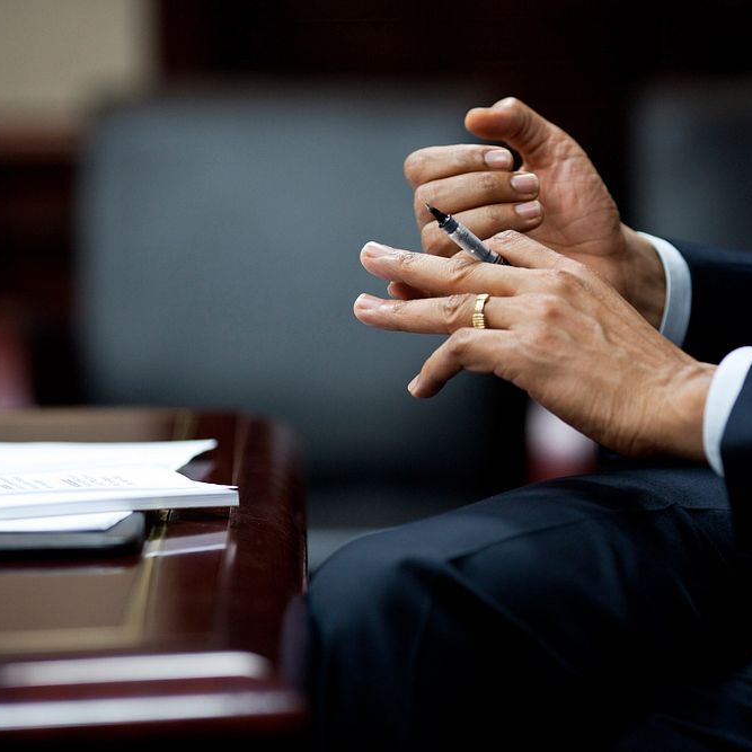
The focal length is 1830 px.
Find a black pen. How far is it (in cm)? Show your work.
Location: (465, 238)
Edges: (425, 206), (509, 265)
Apparent span = √((509 − 425)² + (265 − 206)²) = 103 px
Physical span ≈ 6.2 cm
Distance from the camera = focal length × physical span / apparent span = 1830 × 6.2 / 103 = 110.2 cm
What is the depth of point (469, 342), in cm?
104.5
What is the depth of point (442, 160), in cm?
118.4
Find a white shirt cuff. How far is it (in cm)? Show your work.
Location: (724, 400)
Edges: (707, 461), (740, 347)
Apparent span = √((740 − 707)² + (461 − 347)²) = 119 px
Physical span ≈ 6.5 cm
Distance from the camera = focal length × physical span / apparent span = 1830 × 6.5 / 119 = 100.0 cm
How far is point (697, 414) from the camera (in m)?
1.01
